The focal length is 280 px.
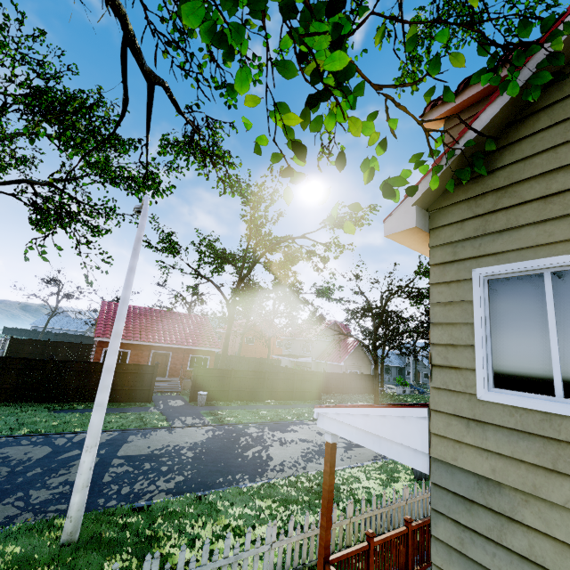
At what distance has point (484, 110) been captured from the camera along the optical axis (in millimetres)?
3238

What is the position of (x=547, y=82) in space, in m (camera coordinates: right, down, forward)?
(2.60, -2.01, 2.83)

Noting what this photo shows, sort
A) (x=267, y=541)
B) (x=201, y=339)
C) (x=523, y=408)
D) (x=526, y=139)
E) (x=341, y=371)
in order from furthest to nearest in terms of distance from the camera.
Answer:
(x=341, y=371) → (x=201, y=339) → (x=267, y=541) → (x=526, y=139) → (x=523, y=408)

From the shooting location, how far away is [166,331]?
26.9 metres

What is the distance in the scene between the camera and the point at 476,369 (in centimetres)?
301

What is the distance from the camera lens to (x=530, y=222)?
2.89 meters

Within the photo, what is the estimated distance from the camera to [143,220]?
7543 mm

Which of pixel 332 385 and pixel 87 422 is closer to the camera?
pixel 87 422

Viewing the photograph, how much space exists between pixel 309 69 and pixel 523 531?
4321 millimetres

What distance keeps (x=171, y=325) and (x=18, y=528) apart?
73.8 feet

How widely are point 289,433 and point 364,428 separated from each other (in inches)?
539

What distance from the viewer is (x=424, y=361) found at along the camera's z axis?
62969mm

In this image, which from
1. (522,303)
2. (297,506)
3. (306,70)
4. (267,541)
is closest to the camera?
(306,70)

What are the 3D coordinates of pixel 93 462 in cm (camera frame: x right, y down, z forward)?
(-424, 393, 630)

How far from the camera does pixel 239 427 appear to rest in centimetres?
1631

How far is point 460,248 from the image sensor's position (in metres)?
3.43

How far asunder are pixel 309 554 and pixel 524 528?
17.5 ft

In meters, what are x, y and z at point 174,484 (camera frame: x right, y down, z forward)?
(-3.56, 6.41, 9.14)

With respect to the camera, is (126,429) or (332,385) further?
(332,385)

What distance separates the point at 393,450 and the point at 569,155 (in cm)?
372

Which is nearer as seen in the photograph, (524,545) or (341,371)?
(524,545)

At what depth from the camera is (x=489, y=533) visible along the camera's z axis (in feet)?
8.70

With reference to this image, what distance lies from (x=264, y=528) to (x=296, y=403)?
58.4 ft
